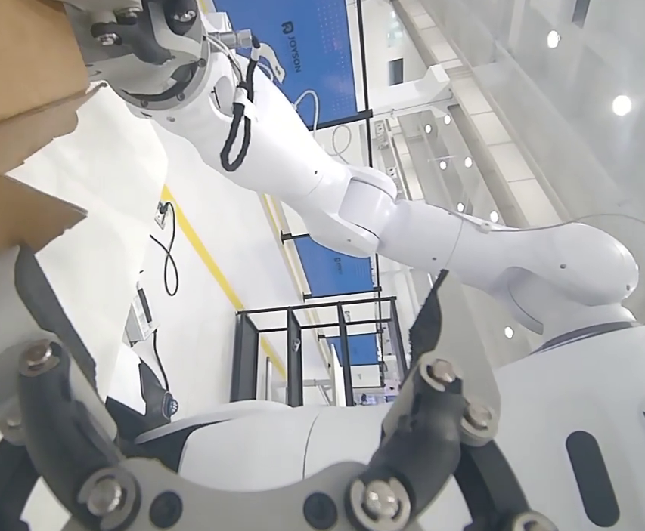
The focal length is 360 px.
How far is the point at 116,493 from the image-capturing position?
52mm

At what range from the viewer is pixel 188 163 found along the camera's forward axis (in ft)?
6.84

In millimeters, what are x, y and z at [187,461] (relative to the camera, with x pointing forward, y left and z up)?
(482, 186, -277)

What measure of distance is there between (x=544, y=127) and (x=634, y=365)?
537.2 cm

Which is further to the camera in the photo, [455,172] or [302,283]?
[455,172]

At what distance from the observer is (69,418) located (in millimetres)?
61

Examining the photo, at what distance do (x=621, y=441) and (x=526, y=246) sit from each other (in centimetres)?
23.3

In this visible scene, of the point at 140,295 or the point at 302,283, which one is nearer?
the point at 140,295

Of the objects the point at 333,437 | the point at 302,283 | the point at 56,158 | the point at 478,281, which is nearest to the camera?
the point at 56,158

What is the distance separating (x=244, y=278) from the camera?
9.350 feet

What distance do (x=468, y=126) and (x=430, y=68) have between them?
106.6cm

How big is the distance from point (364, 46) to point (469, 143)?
319.1cm

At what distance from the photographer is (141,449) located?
71.6cm

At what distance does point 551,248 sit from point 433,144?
20.051 feet

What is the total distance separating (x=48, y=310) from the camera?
0.08 meters

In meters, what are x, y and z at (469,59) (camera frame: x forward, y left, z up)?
(5.663, -2.163, 3.053)

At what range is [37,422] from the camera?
2.26 inches

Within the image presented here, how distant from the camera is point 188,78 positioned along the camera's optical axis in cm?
19.3

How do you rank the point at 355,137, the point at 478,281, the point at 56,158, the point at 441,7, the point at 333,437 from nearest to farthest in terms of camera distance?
the point at 56,158, the point at 333,437, the point at 478,281, the point at 355,137, the point at 441,7

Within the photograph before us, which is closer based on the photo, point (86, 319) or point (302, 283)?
point (86, 319)

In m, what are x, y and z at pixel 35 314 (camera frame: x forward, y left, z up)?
(0.076, 0.070, -0.012)

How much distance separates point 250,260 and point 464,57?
4885 millimetres

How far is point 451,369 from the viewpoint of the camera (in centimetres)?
9.0
